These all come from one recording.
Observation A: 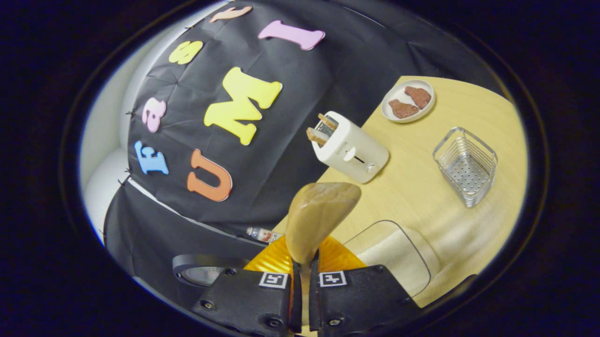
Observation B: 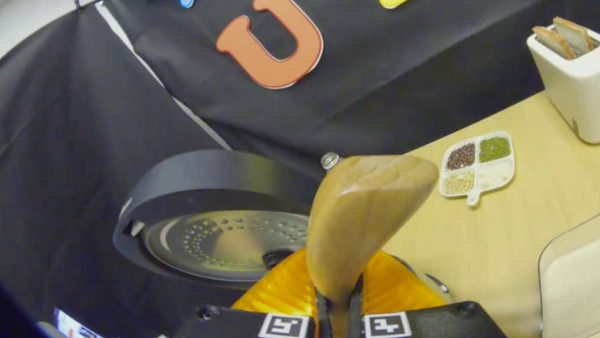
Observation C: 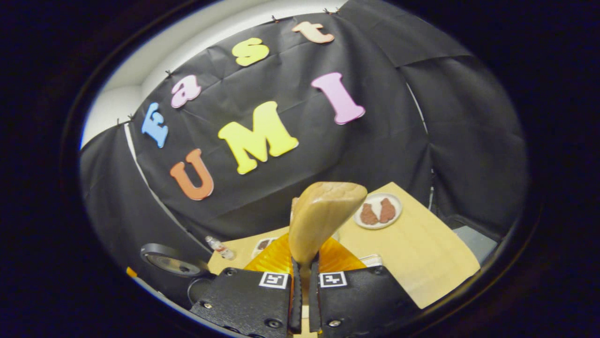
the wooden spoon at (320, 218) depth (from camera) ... 75 millimeters
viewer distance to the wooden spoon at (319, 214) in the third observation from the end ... 76 millimeters
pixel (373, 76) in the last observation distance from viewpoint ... 569 millimeters
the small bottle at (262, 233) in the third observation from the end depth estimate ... 527 millimeters
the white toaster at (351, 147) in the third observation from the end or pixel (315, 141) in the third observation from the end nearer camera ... The white toaster at (351, 147) in the third observation from the end
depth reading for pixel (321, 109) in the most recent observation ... 649 millimeters
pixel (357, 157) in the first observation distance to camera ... 319 millimeters
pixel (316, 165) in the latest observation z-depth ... 718 millimeters
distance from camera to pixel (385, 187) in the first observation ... 324 millimeters
